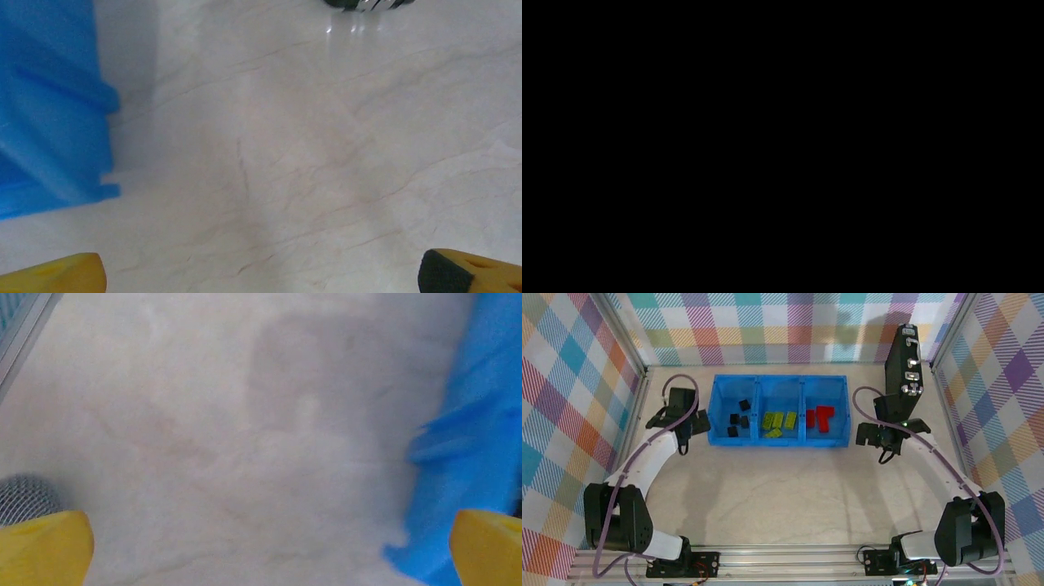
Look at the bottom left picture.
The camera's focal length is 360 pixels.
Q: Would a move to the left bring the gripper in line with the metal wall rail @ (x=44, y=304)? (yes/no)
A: Yes
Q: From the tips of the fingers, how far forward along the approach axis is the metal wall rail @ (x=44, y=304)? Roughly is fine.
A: About 0.22 m, forward only.
